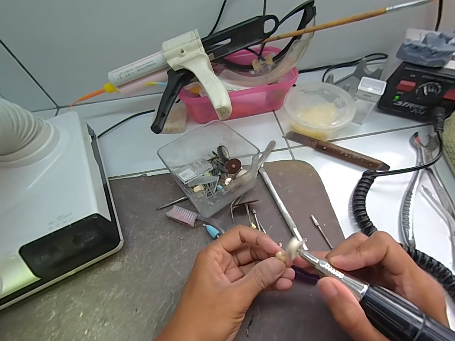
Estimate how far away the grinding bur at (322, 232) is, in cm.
26.7
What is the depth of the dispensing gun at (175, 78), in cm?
30.5
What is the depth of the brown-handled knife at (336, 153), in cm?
33.0
